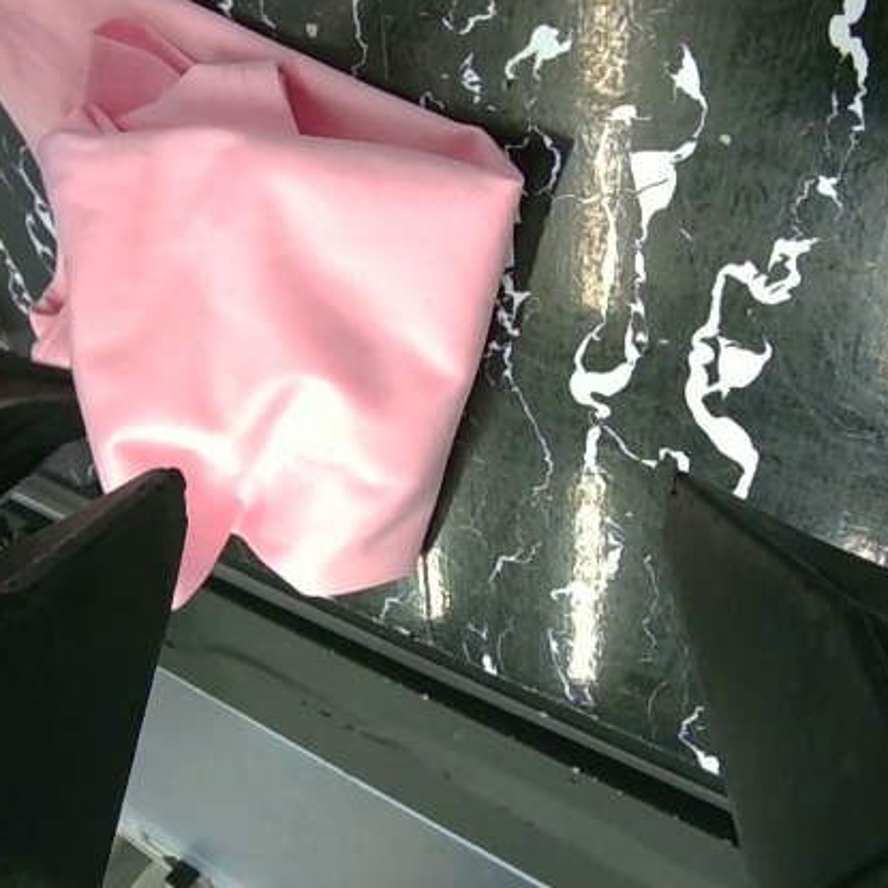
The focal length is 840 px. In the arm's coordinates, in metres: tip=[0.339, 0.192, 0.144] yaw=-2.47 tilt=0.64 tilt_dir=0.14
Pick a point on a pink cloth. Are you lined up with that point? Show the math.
Pink cloth: at (283, 236)
Where the gripper would land if lowered straight down: (666, 243)
Error right in the picture ≈ -0.105 m
Error up in the picture ≈ -0.003 m
Picture right, in the arm's axes = (cos(yaw), sin(yaw)) = (cos(-2.47), sin(-2.47)) = (-0.783, -0.622)
Picture up, in the arm's axes = (-sin(yaw), cos(yaw)) = (0.622, -0.783)
Move = error right · picture right + error up · picture up = -0.105 · (-0.783, -0.622) + (-0.003) · (0.622, -0.783) = (0.080, 0.068) m
Target = tip + move = (0.339, 0.192) + (0.080, 0.068) = (0.419, 0.260) m
Distance to move = √(0.080² + 0.068²) = 0.105 m
Lined up (within 0.02 m)? 0.105 ≥ 0.02, so no
